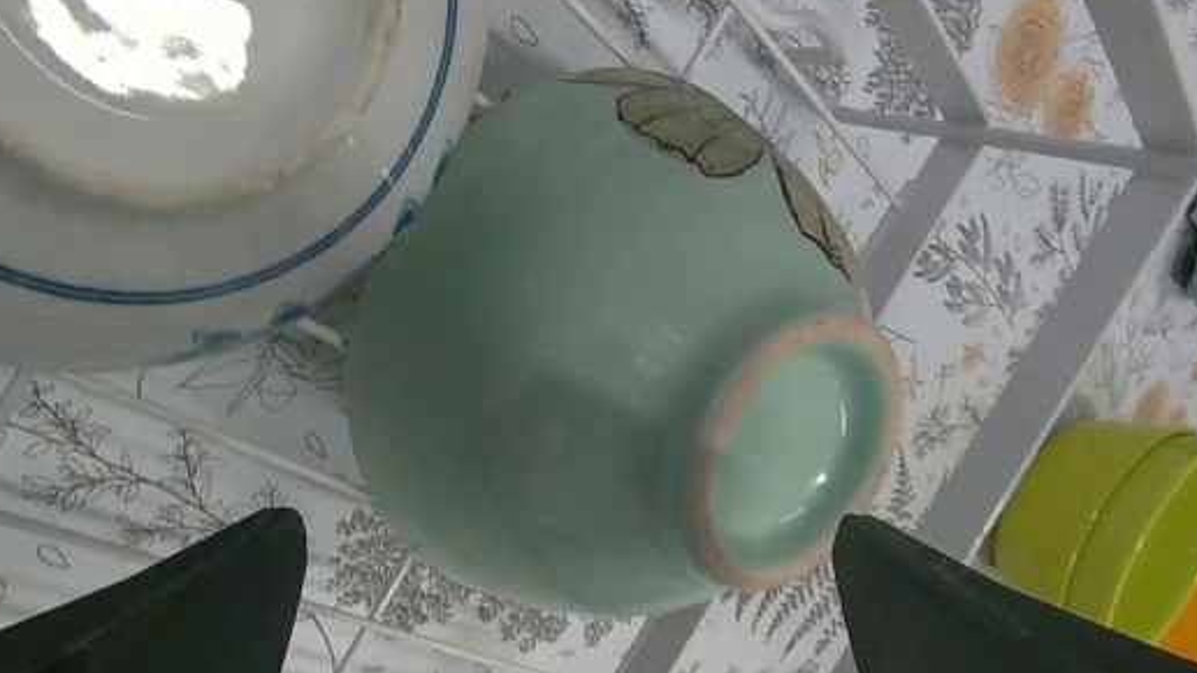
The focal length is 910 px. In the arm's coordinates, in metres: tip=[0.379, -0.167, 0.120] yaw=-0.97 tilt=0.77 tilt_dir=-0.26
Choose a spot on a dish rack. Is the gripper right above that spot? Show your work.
Dish rack: pixel (1168, 163)
Where the gripper would land: (544, 520)
Gap right in the picture ~ 0.153 m
Gap up in the picture ~ 0.052 m
Picture right, in the arm's axes = (cos(yaw), sin(yaw)) = (cos(-0.97), sin(-0.97)) = (0.565, -0.825)
Picture up, in the arm's axes = (-sin(yaw), cos(yaw)) = (0.825, 0.565)
Move = gap right * picture right + gap up * picture up = 0.153 * (0.565, -0.825) + 0.052 * (0.825, 0.565) = (0.129, -0.097) m
Target = tip + move = (0.379, -0.167) + (0.129, -0.097) = (0.508, -0.264) m
Distance to move = sqrt(0.129**2 + (-0.097)**2) = 0.161 m
Lined up (within 0.02 m)? 0.161 >= 0.02, so no
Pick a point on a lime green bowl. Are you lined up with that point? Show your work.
Lime green bowl: pixel (1121, 555)
Where the gripper would land: (544, 520)
Gap right in the picture ~ 0.291 m
Gap up in the picture ~ -0.115 m
Picture right, in the arm's axes = (cos(yaw), sin(yaw)) = (cos(-0.97), sin(-0.97)) = (0.565, -0.825)
Picture up, in the arm's axes = (-sin(yaw), cos(yaw)) = (0.825, 0.565)
Move = gap right * picture right + gap up * picture up = 0.291 * (0.565, -0.825) + (-0.115) * (0.825, 0.565) = (0.070, -0.305) m
Target = tip + move = (0.379, -0.167) + (0.070, -0.305) = (0.449, -0.472) m
Distance to move = sqrt(0.070**2 + (-0.305)**2) = 0.313 m
Lined up (within 0.02 m)? 0.313 >= 0.02, so no
